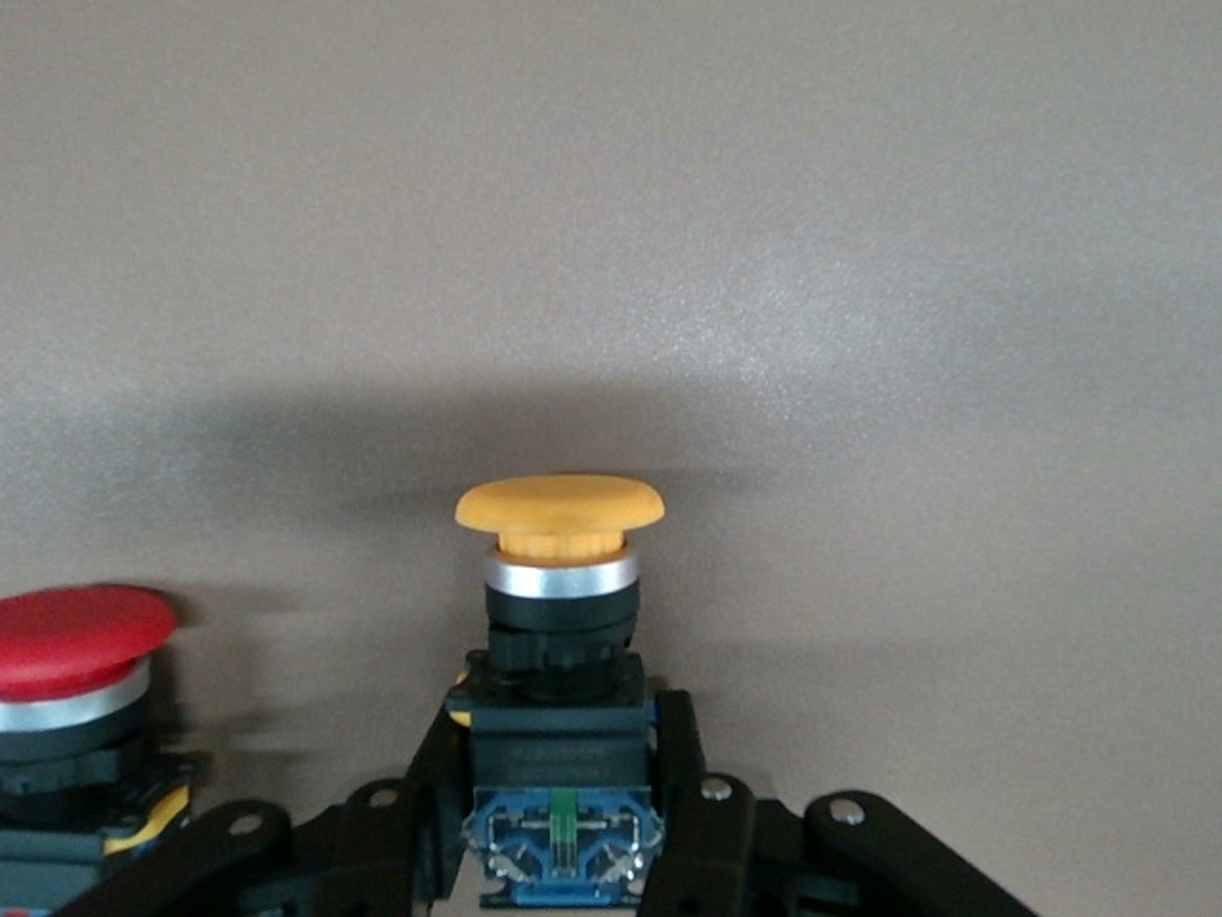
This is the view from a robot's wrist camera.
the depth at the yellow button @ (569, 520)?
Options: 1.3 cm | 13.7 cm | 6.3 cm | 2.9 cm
13.7 cm

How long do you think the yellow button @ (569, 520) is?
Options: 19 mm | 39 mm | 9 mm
39 mm

